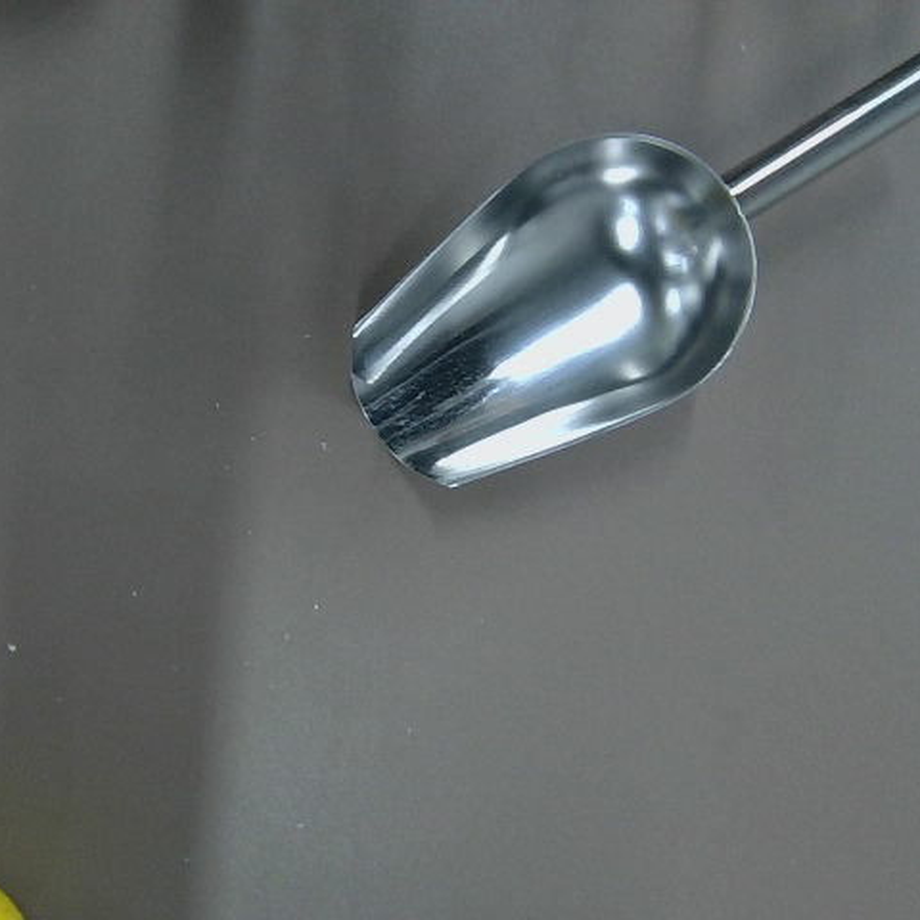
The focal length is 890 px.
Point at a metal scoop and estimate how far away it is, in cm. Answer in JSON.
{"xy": [560, 357], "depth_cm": 32.5}
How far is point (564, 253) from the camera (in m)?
0.32
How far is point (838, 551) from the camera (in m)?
0.35
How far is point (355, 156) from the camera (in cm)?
34.3
